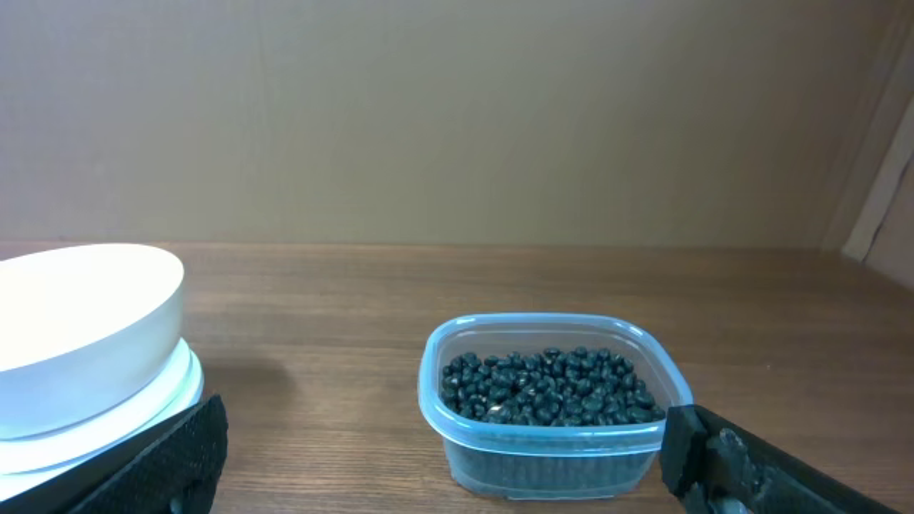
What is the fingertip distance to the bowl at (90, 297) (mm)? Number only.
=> 405
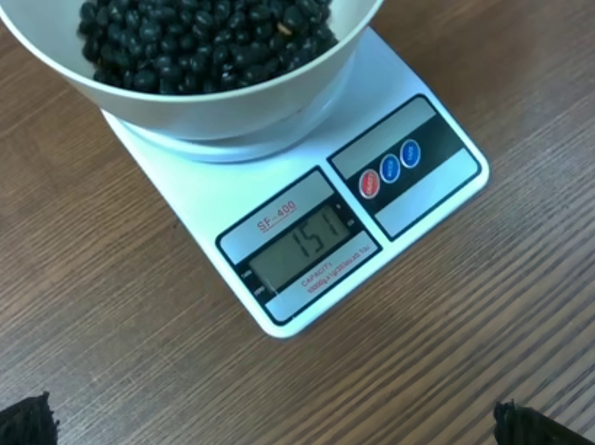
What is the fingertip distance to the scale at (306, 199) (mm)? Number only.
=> 163
